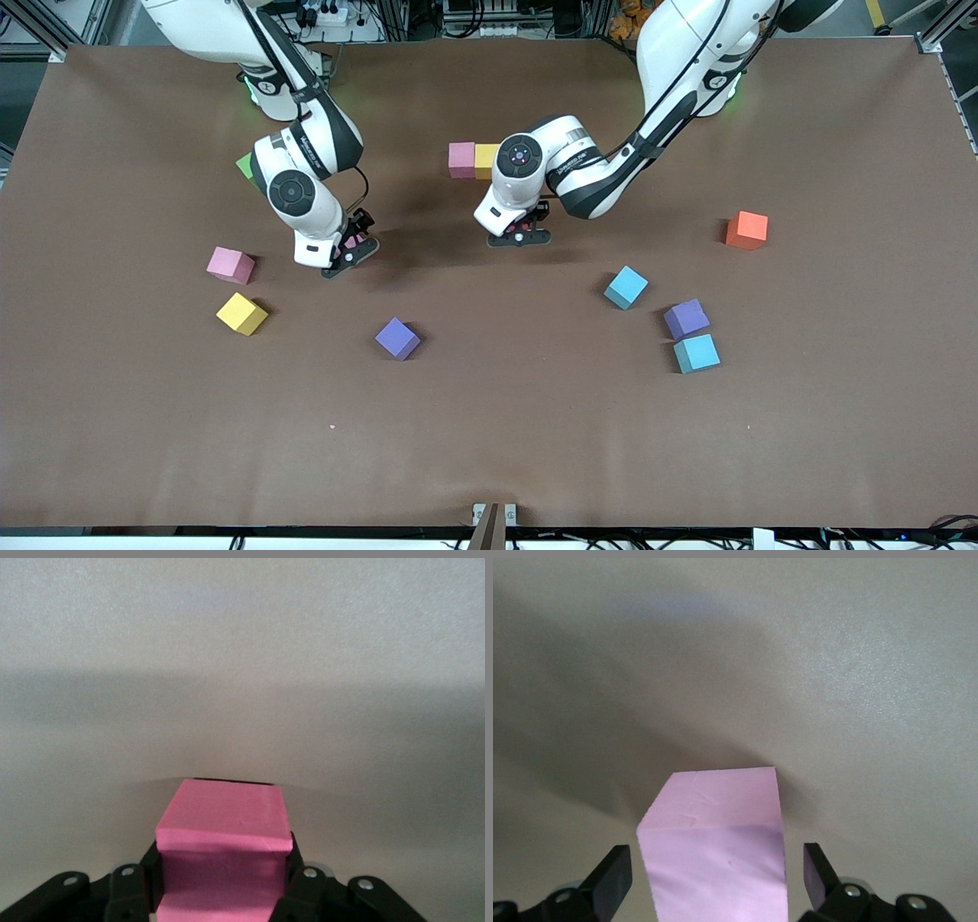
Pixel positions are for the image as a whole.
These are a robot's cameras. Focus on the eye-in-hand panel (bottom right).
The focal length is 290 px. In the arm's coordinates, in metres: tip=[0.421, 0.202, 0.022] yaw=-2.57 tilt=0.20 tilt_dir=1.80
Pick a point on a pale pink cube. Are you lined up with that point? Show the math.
Pale pink cube: at (714, 850)
Going straight down, the gripper lands at: (718, 847)
Error right in the picture ≈ 0.002 m
Error up in the picture ≈ 0.022 m
Picture right, in the arm's axes = (cos(yaw), sin(yaw)) = (cos(-2.57), sin(-2.57)) = (-0.841, -0.541)
Picture up, in the arm's axes = (-sin(yaw), cos(yaw)) = (0.541, -0.841)
Move = error right × picture right + error up × picture up = 0.002 × (-0.841, -0.541) + 0.022 × (0.541, -0.841) = (0.010, -0.020) m
New position = tip + move = (0.421, 0.202) + (0.010, -0.020) = (0.431, 0.182) m
Length of the move = √(0.010² + (-0.020)²) = 0.022 m
Lined up (within 0.02 m)? 0.022 ≥ 0.02, so no
